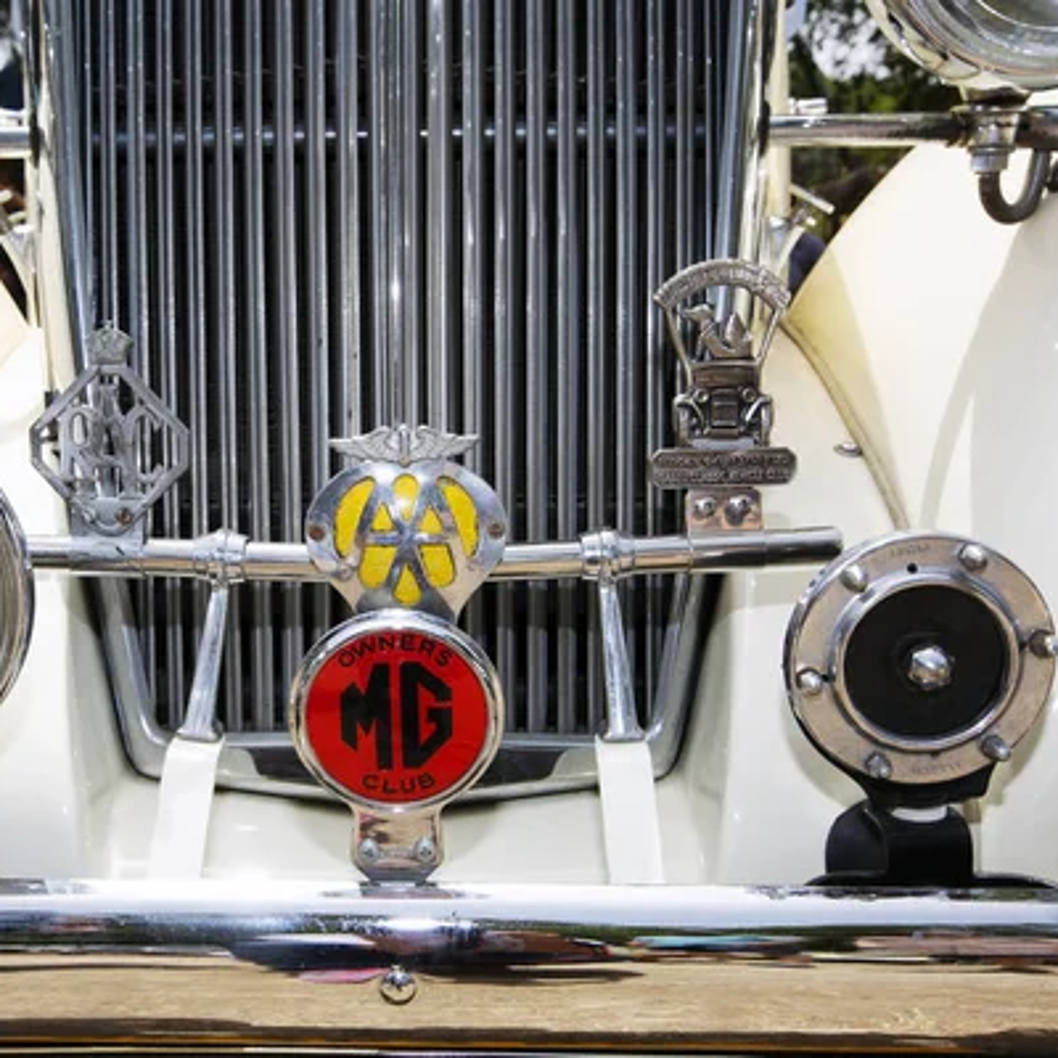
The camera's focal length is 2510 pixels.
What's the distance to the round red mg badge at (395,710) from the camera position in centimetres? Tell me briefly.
The camera is 115 cm from the round red mg badge at (395,710).

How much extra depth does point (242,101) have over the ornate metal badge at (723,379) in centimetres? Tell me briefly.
Close to 25 cm.

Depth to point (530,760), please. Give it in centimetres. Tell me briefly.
I'd say 148 cm.

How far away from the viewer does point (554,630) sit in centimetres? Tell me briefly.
Approximately 154 cm.

